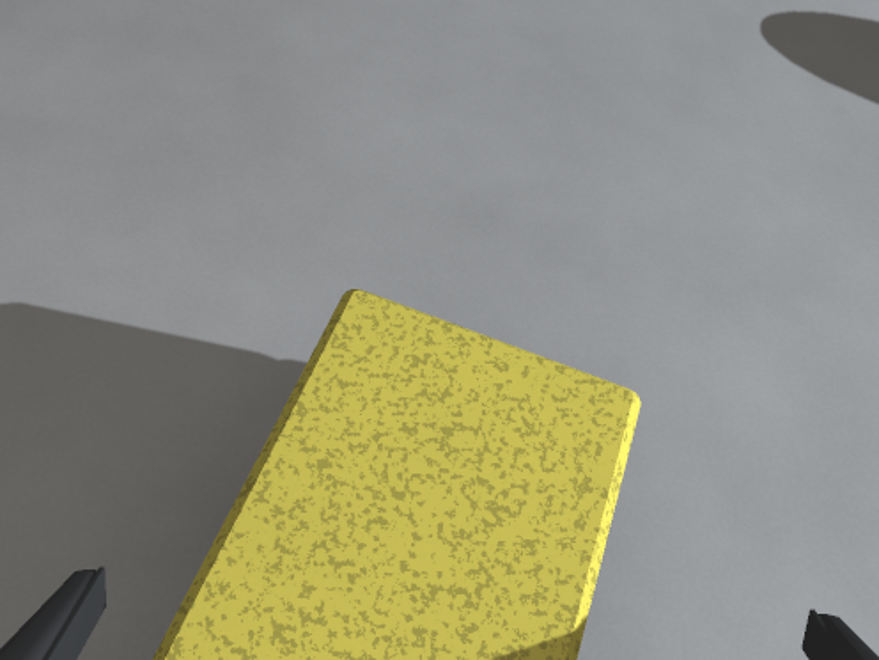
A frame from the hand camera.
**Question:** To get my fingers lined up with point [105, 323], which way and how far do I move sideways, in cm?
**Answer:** 7.2 centimetres to the left

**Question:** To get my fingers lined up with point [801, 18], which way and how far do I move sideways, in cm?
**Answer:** 11.3 centimetres to the right

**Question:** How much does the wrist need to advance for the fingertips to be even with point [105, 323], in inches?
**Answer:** 2.7 inches

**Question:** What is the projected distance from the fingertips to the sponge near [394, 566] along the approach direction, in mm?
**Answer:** 5 millimetres

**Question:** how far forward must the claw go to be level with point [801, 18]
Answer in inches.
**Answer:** 7.7 inches

